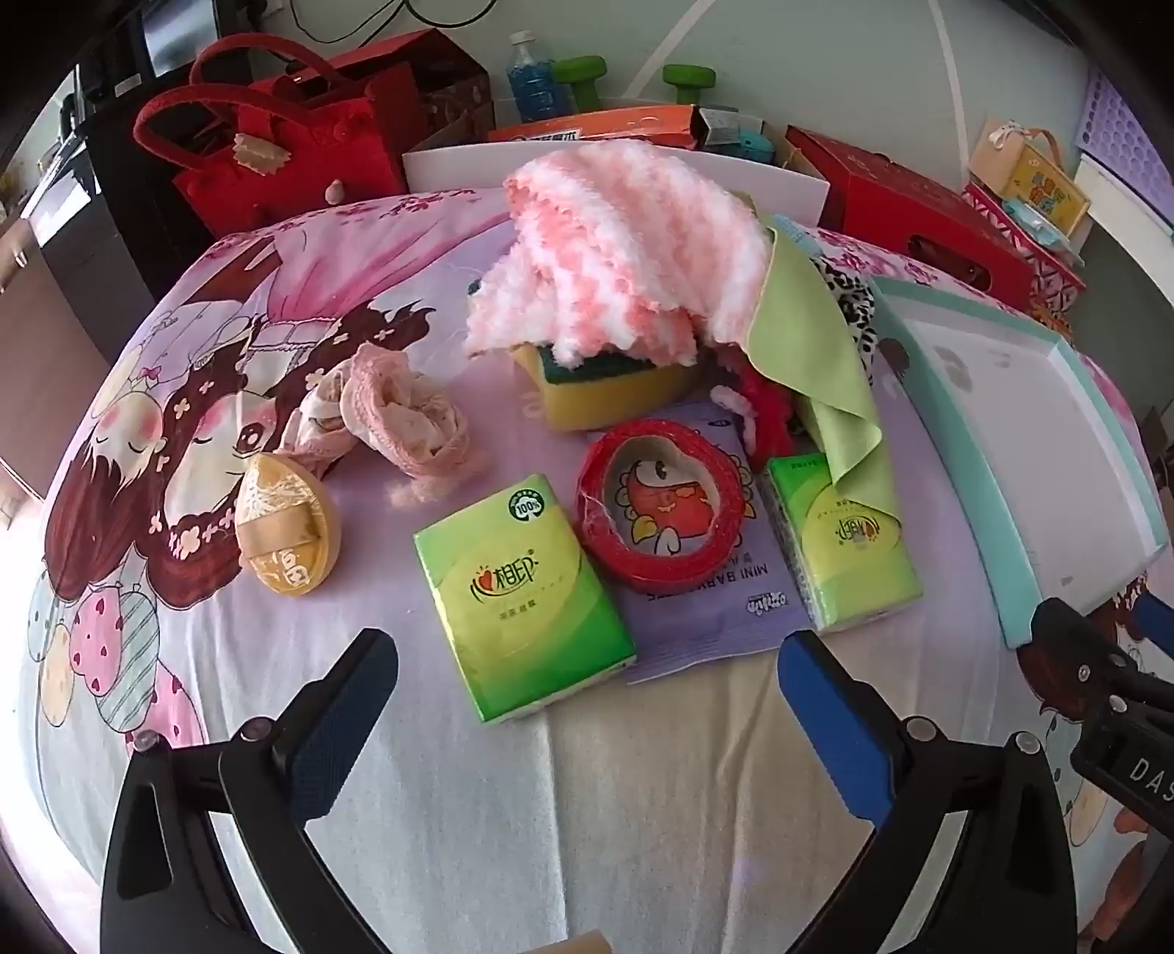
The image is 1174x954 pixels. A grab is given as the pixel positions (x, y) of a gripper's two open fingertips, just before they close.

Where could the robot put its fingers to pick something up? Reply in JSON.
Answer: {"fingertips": [[413, 363], [438, 535]]}

